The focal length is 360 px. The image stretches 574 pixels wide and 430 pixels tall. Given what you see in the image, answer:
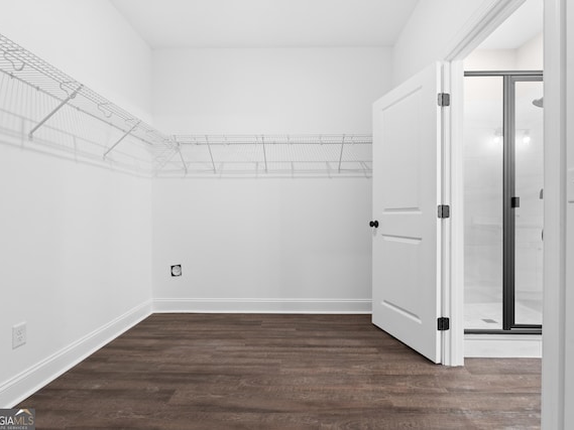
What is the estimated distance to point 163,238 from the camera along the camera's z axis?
148 inches

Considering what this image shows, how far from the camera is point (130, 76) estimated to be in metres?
3.27

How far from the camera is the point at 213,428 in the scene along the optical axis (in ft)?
5.54

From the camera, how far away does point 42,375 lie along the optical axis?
2120 mm

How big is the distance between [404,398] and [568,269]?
1.10 metres

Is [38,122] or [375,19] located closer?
[38,122]

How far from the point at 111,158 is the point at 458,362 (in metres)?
2.94

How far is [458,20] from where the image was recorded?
88.1 inches

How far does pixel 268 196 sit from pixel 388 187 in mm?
1259

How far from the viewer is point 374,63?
3674 millimetres

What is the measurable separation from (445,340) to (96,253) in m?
2.53

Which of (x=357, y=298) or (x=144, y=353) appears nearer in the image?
(x=144, y=353)

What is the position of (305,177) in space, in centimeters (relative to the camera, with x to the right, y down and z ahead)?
(19, -38, 371)

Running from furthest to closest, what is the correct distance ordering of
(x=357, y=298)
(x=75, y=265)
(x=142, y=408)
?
(x=357, y=298), (x=75, y=265), (x=142, y=408)

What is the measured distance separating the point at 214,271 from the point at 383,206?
71.0 inches

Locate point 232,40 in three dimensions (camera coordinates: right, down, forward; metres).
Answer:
(-0.53, -1.70, 3.56)

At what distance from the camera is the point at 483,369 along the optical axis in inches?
91.1

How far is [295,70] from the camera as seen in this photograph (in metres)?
3.70

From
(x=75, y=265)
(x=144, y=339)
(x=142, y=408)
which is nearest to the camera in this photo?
(x=142, y=408)

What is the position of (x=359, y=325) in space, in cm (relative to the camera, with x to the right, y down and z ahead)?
(65, 99, 325)

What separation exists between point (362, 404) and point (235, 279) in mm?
2072

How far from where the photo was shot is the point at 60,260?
7.52ft

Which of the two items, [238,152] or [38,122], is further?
[238,152]
